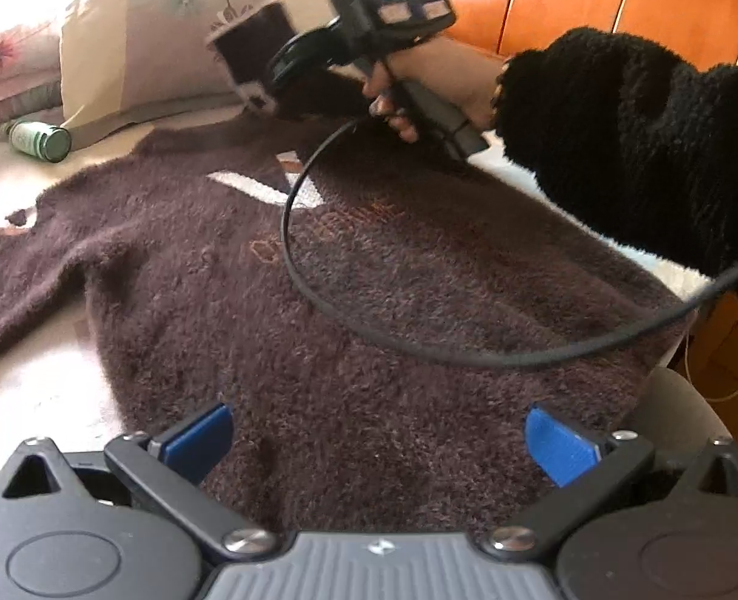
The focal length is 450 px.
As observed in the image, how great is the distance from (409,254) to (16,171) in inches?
21.37

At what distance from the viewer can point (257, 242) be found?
36.0cm

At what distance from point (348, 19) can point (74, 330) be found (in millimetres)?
281

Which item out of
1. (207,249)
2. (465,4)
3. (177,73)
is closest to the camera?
(207,249)

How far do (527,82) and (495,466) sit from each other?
231 millimetres

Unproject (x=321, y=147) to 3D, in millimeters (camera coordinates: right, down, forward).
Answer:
(-54, -173, 490)

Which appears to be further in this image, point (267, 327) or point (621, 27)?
point (621, 27)

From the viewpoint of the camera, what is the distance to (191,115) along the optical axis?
0.59 meters

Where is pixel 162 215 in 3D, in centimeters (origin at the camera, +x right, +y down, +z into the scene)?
(-18.9, -7.7, 37.7)

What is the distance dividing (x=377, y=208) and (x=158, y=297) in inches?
8.52

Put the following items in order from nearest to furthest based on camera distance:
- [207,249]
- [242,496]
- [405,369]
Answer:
[242,496] → [405,369] → [207,249]

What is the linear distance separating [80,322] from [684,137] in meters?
0.41

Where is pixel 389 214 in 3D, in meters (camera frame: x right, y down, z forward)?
(0.019, -0.079, 0.413)

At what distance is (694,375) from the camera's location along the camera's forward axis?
593 mm

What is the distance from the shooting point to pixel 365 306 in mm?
320

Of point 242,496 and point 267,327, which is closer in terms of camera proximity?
point 242,496

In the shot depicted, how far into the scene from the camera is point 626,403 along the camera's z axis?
271 mm

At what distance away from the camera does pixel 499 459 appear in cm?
24.3

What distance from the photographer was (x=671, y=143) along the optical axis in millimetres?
195

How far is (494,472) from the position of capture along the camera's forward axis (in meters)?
0.24

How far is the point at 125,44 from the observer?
0.49 m

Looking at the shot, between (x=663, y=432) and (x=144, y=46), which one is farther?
(x=144, y=46)

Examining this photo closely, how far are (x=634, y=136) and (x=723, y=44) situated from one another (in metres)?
0.68
